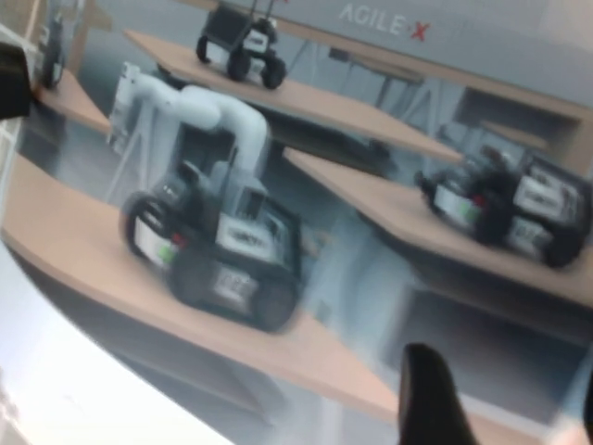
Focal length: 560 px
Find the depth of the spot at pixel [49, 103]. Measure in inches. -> 7.3 in or so.
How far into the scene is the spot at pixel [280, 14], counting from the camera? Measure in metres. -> Approximately 0.147 m.
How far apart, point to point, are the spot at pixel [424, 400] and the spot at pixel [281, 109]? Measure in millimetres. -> Straight line: 87 mm.
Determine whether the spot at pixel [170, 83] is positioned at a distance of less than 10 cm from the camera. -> No.
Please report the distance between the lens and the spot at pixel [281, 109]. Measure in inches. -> Roughly 5.9 in.
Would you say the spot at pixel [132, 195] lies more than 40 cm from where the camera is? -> No.
